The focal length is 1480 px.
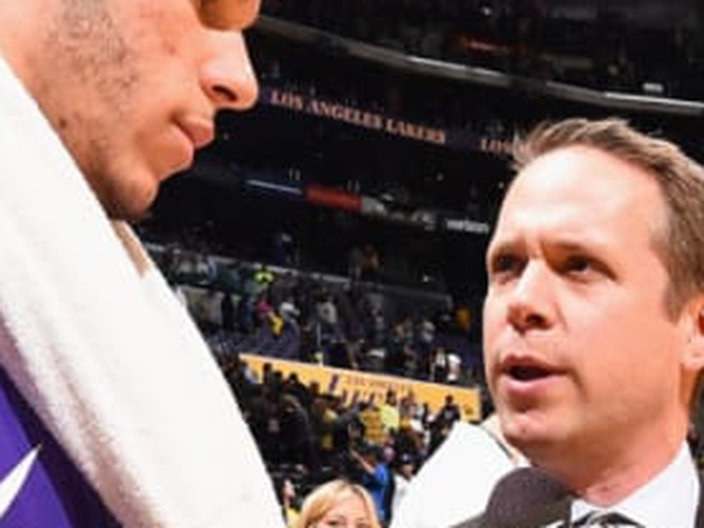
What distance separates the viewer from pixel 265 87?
30.9 metres

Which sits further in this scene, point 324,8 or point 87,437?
point 324,8

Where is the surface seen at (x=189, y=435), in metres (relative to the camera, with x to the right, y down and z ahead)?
(-0.12, 0.13, 1.11)

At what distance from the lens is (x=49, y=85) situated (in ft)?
4.14

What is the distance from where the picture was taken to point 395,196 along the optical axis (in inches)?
1343

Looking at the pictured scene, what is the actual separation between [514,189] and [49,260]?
121 centimetres

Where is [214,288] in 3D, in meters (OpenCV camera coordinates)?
(-2.32, 0.41, 25.02)

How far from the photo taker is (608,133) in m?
2.24

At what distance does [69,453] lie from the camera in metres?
1.09

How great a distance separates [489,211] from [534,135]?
3374cm

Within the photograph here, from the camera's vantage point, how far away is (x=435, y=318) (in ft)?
106

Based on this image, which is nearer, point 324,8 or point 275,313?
point 275,313

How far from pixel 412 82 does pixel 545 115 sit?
362 centimetres

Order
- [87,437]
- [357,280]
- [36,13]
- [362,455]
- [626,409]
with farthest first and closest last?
1. [357,280]
2. [362,455]
3. [626,409]
4. [36,13]
5. [87,437]

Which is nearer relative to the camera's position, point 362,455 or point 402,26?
point 362,455

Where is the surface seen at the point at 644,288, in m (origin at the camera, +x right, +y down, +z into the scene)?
(0.40, 0.03, 2.11)

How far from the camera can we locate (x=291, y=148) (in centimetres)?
3499

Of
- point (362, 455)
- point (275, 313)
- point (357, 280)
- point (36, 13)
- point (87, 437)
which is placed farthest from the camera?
point (357, 280)

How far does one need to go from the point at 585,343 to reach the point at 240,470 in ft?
3.24

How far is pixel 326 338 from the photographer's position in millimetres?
25723

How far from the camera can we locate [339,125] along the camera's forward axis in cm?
3338

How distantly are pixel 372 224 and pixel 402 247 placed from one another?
1041 mm

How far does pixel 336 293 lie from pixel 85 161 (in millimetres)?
28716
